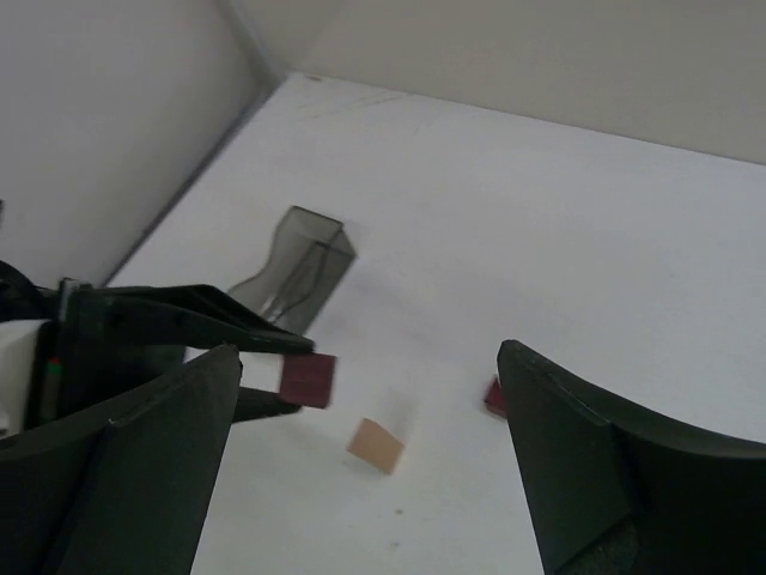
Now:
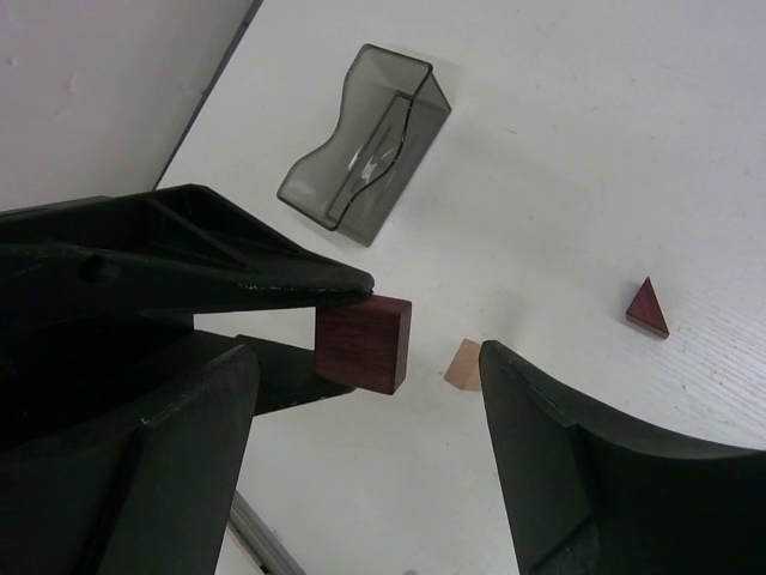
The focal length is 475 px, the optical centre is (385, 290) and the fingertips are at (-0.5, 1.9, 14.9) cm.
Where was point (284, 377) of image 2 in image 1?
[255, 401]
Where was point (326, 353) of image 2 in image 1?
[286, 384]
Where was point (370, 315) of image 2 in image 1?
[315, 360]
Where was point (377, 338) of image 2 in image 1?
[319, 375]
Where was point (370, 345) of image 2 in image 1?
[314, 379]
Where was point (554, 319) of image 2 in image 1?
[433, 409]
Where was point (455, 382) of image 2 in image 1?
[357, 450]
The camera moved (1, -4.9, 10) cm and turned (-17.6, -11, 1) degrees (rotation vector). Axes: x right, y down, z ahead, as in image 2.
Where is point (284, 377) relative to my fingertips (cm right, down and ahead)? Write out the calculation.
Match in image 1: (255, 401)
Lens distortion: small
Corrected for the turn = (255, 401) rotated by (17.6, 11, -1) degrees = (352, 253)
Disparity in y = 253 - 377 = -124 px
Pixels from centre = 253 - 290 = -37 px
Depth = (focal length * move down - pixels from centre * move ahead) / disparity = (475 * (-4.9) - (-37) * 10) / (-124) = (-2327.5 - (-370)) / (-124) = -1957.5 / (-124) = 15.8 cm
Right of the camera = (x - centre x) * depth / focal length = (284 - 385) * 15.8 / 475 = -3.4 cm
Down from the camera = (y - centre y) * depth / focal length = (377 - 290) * 15.8 / 475 = 2.9 cm
Offset = (right, down, depth) - fingertips = (-3.4, 2.9, 15.8) - (-0.5, 1.9, 14.9) = (-2.9, 1.0, 0.9) cm
Between the fingers? maybe
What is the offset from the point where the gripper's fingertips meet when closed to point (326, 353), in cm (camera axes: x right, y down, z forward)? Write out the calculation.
Match in image 1: (286, 384)
Lens distortion: small
Corrected for the turn = (286, 384) rotated by (17.6, 11, -1) degrees = (380, 237)
Disparity in y = 237 - 353 = -116 px
Pixels from centre = 237 - 290 = -53 px
Depth = (focal length * move down - pixels from centre * move ahead) / disparity = (475 * (-4.9) - (-53) * 10) / (-116) = (-2327.5 - (-530)) / (-116) = -1797.5 / (-116) = 15.5 cm
Right of the camera = (x - centre x) * depth / focal length = (326 - 385) * 15.5 / 475 = -1.9 cm
Down from the camera = (y - centre y) * depth / focal length = (353 - 290) * 15.5 / 475 = 2.1 cm
Offset = (right, down, depth) - fingertips = (-1.9, 2.1, 15.5) - (-0.5, 1.9, 14.9) = (-1.4, 0.2, 0.6) cm
Between the fingers? yes
